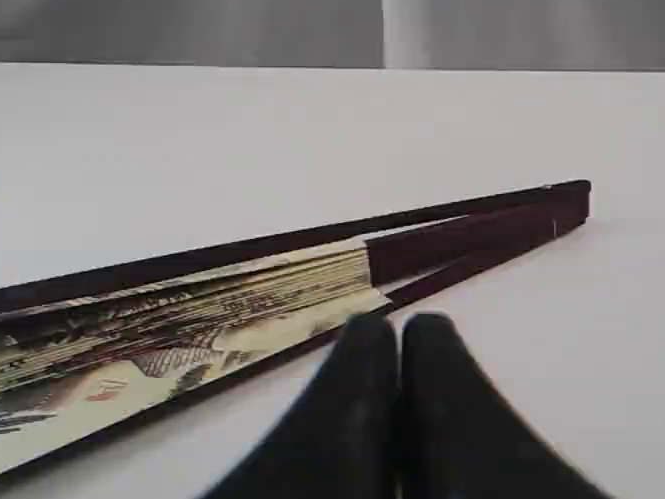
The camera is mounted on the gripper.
Q: what is the distance from camera to the spot at pixel (265, 80) minus the distance to the fan seen at (216, 319)
(A) 26.7 cm
(B) 13.8 cm
A: A
Q: Between the spot at pixel (657, 470) and the spot at pixel (78, 112), which is nearer the lens?
(A) the spot at pixel (657, 470)
(B) the spot at pixel (78, 112)
A: A
Q: What's the range from the camera to the spot at pixel (150, 245)?
(A) 75.7 cm
(B) 35.1 cm
(C) 51.5 cm
A: C
Q: i need the depth for the spot at pixel (607, 31)
(A) 213.6 cm
(B) 131.6 cm
(C) 563.1 cm
(D) 346.8 cm
A: B
Q: dist the spot at pixel (269, 361) to the fan seen at (216, 319)?
(A) 6.0 cm
(B) 3.5 cm
A: B
Q: How far is the spot at pixel (150, 245) away from the spot at pixel (78, 112)?
(A) 21.0 cm
(B) 10.3 cm
A: A
Q: What's the depth to the spot at pixel (269, 361)?
(A) 43.4 cm
(B) 30.6 cm
A: A
